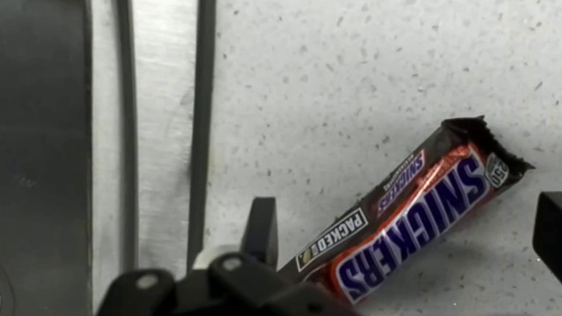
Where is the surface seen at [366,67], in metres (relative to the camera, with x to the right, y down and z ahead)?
(0.034, -0.036, 0.190)

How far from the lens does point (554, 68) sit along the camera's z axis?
184 millimetres

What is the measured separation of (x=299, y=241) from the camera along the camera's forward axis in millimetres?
214

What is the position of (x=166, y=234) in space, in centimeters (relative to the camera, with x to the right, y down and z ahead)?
(-5.0, 3.3, 21.5)

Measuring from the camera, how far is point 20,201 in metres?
0.37

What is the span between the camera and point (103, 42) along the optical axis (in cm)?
19.8

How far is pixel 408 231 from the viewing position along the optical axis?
7.06 inches

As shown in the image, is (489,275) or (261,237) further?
(489,275)

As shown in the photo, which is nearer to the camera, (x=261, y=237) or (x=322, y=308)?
(x=322, y=308)

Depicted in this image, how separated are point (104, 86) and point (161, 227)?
64 mm

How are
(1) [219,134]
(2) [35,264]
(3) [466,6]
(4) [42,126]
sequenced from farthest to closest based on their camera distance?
1. (2) [35,264]
2. (4) [42,126]
3. (1) [219,134]
4. (3) [466,6]

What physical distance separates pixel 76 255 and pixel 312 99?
0.864 feet

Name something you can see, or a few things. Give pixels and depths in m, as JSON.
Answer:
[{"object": "brown packet", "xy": [403, 217], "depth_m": 0.179}]

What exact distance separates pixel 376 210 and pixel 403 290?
0.160 ft

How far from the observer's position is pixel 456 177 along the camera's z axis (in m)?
0.17

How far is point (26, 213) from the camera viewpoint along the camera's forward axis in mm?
368

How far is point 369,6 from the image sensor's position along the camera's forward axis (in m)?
0.18

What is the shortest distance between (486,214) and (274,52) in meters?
0.12
